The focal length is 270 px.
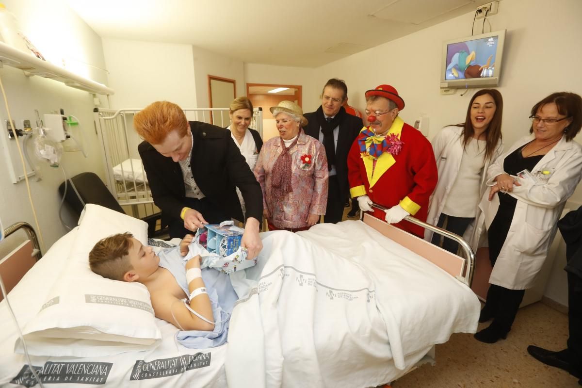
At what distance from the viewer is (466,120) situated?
2.15m

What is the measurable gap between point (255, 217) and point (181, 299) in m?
0.56

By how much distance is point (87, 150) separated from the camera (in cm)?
271

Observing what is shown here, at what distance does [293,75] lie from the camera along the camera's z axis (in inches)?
248

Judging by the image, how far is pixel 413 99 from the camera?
3707 millimetres

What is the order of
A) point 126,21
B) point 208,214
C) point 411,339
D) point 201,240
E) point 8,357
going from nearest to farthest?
point 8,357 → point 411,339 → point 201,240 → point 208,214 → point 126,21

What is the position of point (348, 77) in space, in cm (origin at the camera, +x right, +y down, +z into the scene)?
(110, -220, 511)

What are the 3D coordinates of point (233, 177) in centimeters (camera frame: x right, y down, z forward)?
(-36, -10, 169)

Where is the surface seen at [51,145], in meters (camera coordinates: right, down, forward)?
(-1.59, -0.32, 1.79)

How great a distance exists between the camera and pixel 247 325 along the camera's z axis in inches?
41.7

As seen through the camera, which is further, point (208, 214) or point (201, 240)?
point (208, 214)

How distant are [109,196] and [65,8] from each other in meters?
1.85

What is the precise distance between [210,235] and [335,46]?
4.09m

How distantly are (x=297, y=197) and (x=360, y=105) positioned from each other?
3.43 metres

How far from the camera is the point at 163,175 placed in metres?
1.59

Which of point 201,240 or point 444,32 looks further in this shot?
point 444,32

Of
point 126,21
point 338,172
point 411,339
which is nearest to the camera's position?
point 411,339

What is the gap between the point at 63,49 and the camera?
2.38m

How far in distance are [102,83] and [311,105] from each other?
4.33 meters

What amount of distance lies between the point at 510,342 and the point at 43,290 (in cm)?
285

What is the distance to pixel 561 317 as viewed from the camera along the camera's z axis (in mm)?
2205

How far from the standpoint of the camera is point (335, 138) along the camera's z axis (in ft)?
8.36

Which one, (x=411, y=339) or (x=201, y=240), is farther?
(x=201, y=240)
